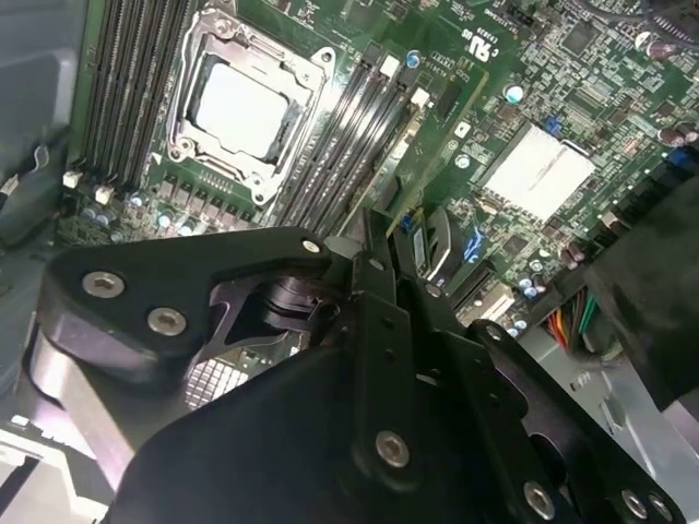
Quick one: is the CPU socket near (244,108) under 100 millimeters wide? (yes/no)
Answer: yes
